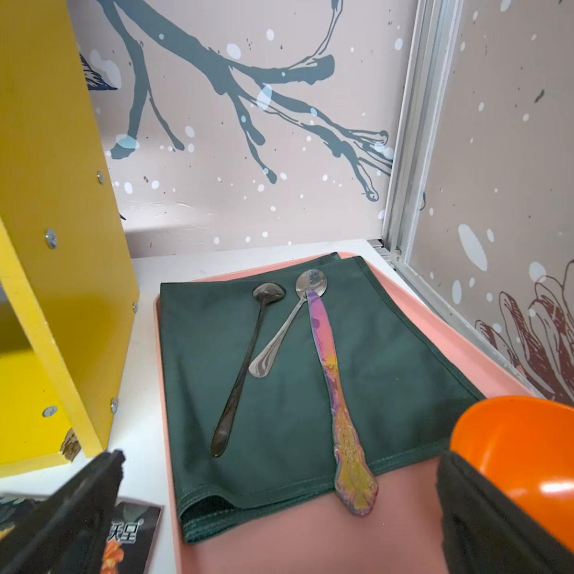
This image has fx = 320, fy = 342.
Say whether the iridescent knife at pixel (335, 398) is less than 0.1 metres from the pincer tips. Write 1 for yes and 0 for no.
0
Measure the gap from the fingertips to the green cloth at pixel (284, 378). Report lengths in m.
0.179 metres
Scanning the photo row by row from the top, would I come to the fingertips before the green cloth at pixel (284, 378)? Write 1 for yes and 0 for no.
0
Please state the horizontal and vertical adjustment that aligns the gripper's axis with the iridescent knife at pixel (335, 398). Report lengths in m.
0.046 metres right / 0.099 metres down
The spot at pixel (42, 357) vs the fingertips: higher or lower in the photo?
higher
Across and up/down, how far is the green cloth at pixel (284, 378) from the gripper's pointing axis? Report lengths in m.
0.007 metres right / 0.101 metres down
